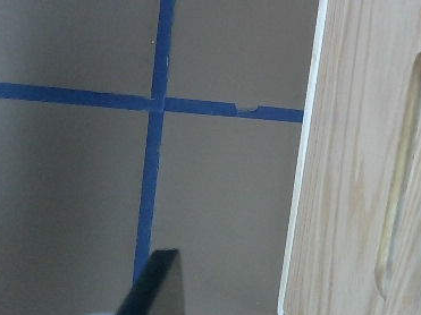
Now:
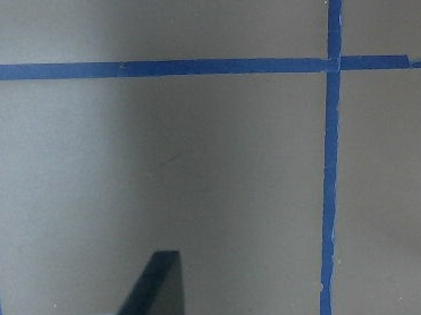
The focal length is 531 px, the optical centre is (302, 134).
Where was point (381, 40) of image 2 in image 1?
[209, 86]
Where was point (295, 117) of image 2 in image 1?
[112, 153]
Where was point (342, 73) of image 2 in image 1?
[165, 114]
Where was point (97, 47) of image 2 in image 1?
out of view
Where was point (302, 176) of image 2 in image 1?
[115, 215]
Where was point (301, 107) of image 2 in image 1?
[119, 144]
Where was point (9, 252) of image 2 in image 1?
out of view
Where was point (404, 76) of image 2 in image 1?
[230, 124]
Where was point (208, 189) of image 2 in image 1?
[7, 221]
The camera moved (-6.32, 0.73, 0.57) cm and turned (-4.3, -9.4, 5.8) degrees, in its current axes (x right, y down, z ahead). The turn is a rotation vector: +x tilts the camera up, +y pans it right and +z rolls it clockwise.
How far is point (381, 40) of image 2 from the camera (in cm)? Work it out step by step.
In image 1: (209, 86)
Lens distortion: small
With the camera's turn undone = (209, 86) rotated by (4.3, 9.4, -5.8) degrees = (290, 52)
Disparity in x = 290 - 381 = -91 px
Pixels from centre = 290 - 302 = -12 px
Depth = (focal length * move right - pixels from centre * move ahead) / disparity = (531 * (-6.32) - (-12) * 0.57) / (-91) = (-3355.92 - (-6.84)) / (-91) = -3349.08 / (-91) = 36.8 cm
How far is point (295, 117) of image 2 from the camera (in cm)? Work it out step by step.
In image 1: (112, 153)
Lens distortion: small
With the camera's turn undone = (112, 153) rotated by (4.3, 9.4, -5.8) degrees = (206, 127)
Disparity in x = 206 - 295 = -89 px
Pixels from centre = 206 - 302 = -96 px
Depth = (focal length * move right - pixels from centre * move ahead) / disparity = (531 * (-6.32) - (-96) * 0.57) / (-89) = (-3355.92 - (-54.72)) / (-89) = -3301.2 / (-89) = 37.1 cm
